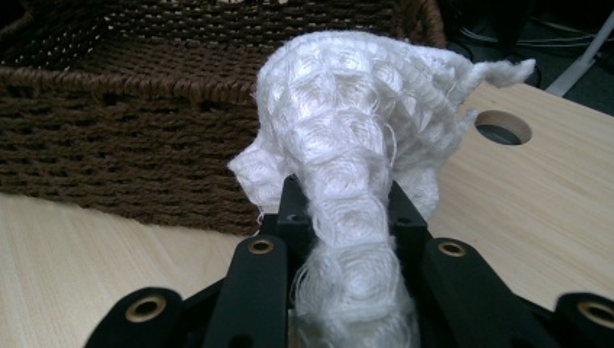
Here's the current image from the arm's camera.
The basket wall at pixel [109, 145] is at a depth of 7 in.
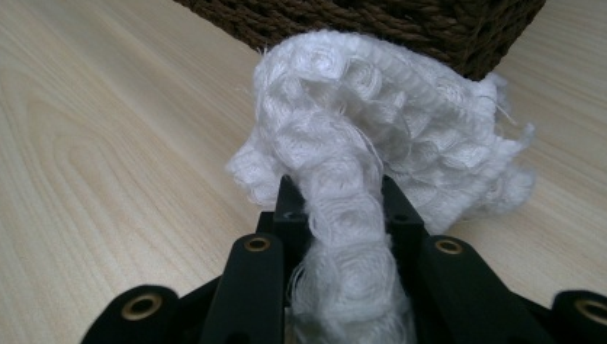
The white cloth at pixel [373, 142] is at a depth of 4 in.
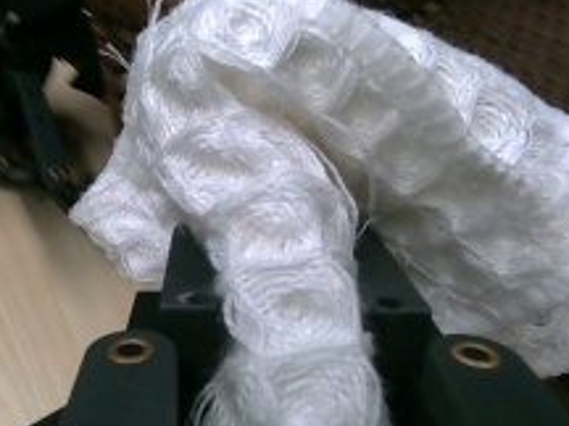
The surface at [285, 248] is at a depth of 3 in.
